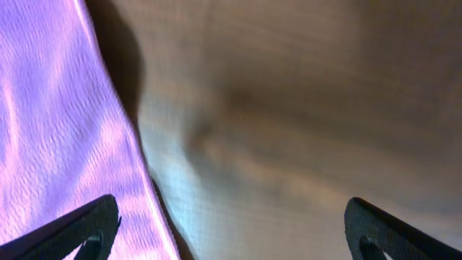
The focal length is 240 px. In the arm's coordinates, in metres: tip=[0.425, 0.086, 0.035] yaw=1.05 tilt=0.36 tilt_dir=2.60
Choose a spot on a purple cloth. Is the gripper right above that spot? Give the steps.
Purple cloth: at (71, 161)
Going straight down, the gripper lands at: (228, 181)
Gap right in the image: about -0.095 m
Gap up in the image: about 0.011 m
Image right, in the arm's axes = (cos(yaw), sin(yaw)) = (cos(1.05), sin(1.05)) = (0.498, 0.867)
Image up, in the arm's axes = (-sin(yaw), cos(yaw)) = (-0.867, 0.498)
Move = gap right * image right + gap up * image up = -0.095 * (0.498, 0.867) + 0.011 * (-0.867, 0.498) = (-0.057, -0.077) m
New position = tip + move = (0.425, 0.086) + (-0.057, -0.077) = (0.368, 0.009) m
Length of the move = sqrt((-0.057)^2 + (-0.077)^2) = 0.096 m
Lined up (within 0.02 m)? 0.096 >= 0.02, so no
